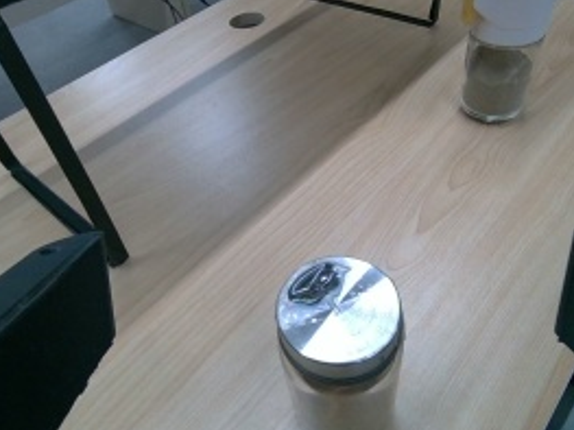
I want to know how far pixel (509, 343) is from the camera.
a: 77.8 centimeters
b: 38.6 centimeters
b
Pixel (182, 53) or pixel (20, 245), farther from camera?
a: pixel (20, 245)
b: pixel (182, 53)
b
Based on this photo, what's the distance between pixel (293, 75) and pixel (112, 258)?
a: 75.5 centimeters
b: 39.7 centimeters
b
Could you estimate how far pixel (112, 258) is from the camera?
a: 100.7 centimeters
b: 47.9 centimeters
b
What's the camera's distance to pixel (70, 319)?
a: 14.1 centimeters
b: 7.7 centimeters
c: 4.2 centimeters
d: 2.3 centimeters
b
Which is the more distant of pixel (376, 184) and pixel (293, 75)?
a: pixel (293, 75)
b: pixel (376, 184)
a
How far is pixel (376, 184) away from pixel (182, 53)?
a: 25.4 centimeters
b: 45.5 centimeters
b
